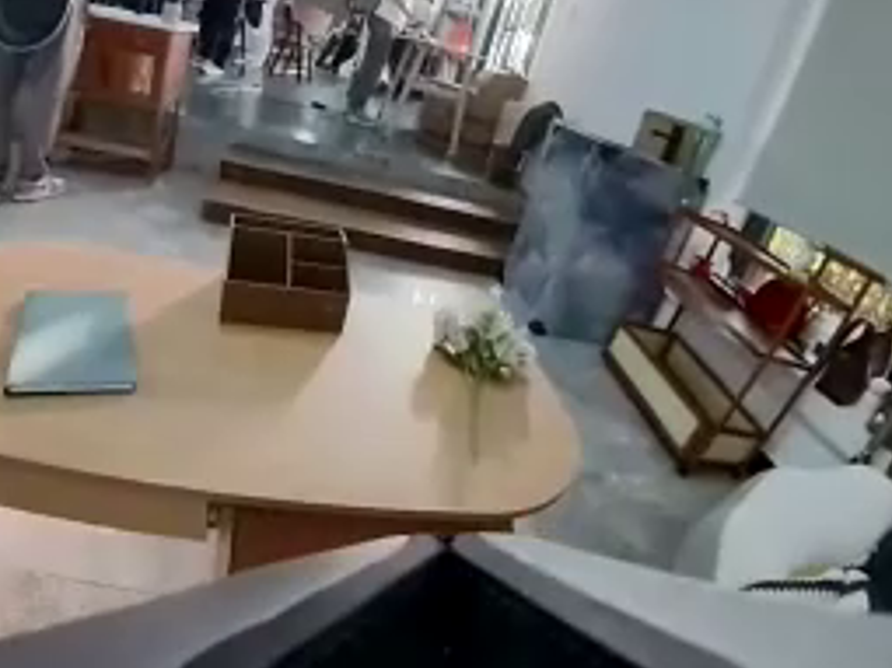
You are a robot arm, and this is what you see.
Q1. From this photo, how wide is the wooden organiser box seen at <288, 274> (inches)? Reply in plain English.
A1. It's about 7.7 inches across.

Q2. Length of the straight line joining the wooden organiser box seen at <288, 274> and the flower sprig seen at <484, 347> (inches)? Reply in plain English.
A2. Estimated: 12.6 inches.

Q3. I'd like the distance from the camera to the table seen at <229, 428>. I need it in inches. Reply in plain English.
A3. The depth is 22.1 inches.

Q4. Could you estimate how far the wooden organiser box seen at <288, 274> is from the camera (inches)? Reply in plain English.
A4. About 30.9 inches from the camera.

